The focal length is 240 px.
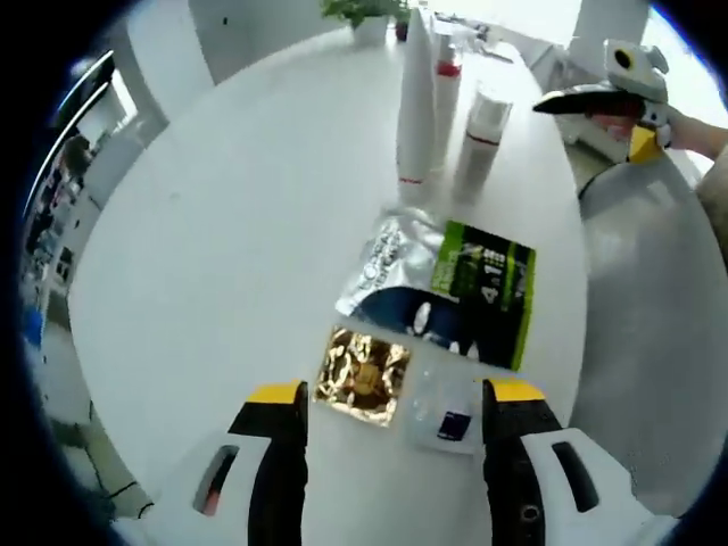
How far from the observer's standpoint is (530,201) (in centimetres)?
23.2

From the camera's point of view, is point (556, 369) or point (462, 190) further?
point (462, 190)

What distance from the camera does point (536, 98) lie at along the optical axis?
1.221 feet

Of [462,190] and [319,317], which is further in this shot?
[462,190]

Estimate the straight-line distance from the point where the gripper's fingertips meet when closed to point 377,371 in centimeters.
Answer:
4.9

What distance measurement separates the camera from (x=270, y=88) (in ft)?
1.32

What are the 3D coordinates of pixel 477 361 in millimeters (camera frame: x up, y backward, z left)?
(-62, -171, -70)

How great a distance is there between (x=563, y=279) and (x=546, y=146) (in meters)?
0.25

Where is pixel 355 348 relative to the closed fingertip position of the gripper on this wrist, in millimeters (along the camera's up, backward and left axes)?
(-1, -53, 21)

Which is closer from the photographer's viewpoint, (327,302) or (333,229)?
(327,302)

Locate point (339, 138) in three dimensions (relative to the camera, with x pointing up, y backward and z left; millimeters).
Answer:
(190, -278, 63)

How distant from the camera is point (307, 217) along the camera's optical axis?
22.6 cm

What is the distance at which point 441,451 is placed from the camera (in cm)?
14.5

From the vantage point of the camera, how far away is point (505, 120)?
13.7 centimetres

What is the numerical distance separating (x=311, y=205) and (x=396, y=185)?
9.1 cm

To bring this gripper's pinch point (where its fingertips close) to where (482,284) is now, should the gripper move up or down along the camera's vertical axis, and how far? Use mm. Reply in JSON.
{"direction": "up", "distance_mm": 47}

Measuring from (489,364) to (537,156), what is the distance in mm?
301

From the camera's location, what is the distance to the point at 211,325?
18.4 centimetres

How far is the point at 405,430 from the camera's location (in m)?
0.15

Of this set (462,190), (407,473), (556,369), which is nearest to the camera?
(407,473)

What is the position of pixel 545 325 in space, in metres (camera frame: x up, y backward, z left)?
(-0.040, -0.179, -0.141)

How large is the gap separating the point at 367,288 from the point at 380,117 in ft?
0.88

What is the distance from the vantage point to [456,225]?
21.3 cm

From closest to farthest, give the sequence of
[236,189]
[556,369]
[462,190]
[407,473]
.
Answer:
[407,473], [556,369], [462,190], [236,189]

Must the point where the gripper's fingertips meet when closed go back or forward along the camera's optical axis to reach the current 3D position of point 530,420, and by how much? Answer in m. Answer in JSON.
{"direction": "back", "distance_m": 0.059}

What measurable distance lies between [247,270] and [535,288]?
0.27 metres

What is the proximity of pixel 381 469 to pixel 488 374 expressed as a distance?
110 mm
